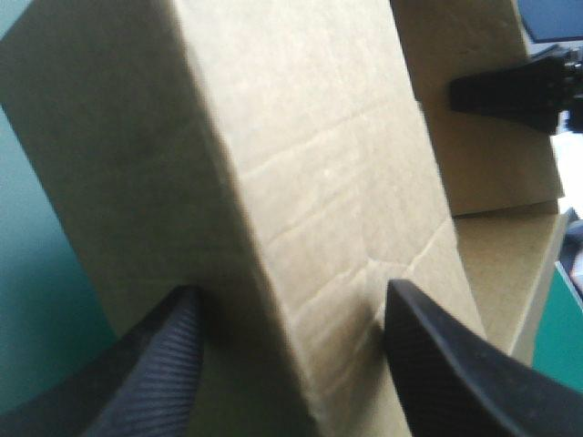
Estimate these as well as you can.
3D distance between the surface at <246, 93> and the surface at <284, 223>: 3.2 cm
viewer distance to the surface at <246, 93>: 10.5 cm
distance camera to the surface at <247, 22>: 11.0 cm
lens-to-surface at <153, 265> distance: 12.8 cm
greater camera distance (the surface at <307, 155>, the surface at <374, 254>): The surface at <374, 254>
